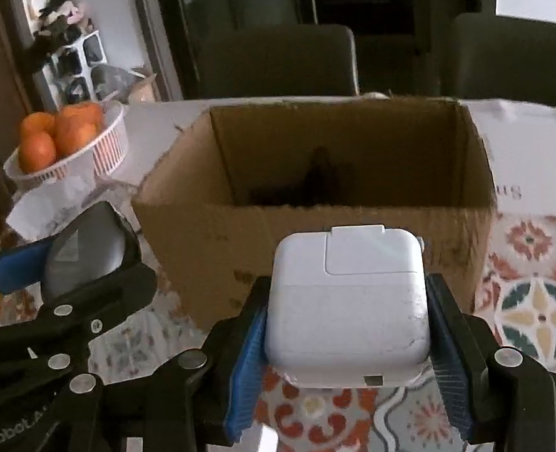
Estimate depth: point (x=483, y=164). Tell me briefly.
Depth: 21.3 cm.
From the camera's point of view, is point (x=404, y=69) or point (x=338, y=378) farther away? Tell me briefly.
Point (x=404, y=69) sits farther back.
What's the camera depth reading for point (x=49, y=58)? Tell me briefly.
Approximately 164.4 cm.
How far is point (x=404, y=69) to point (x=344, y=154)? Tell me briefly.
roughly 150.2 cm
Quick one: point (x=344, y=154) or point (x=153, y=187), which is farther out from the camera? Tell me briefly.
Point (x=344, y=154) is farther.
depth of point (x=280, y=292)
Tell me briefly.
About 10.5 cm.
